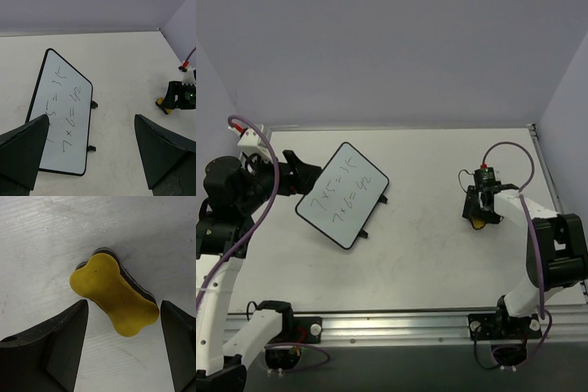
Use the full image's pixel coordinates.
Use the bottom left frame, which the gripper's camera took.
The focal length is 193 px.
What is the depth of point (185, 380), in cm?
8.7
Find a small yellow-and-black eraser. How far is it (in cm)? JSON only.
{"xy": [115, 293], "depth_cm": 14.0}
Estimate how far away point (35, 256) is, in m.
0.15
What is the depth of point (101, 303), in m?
0.14
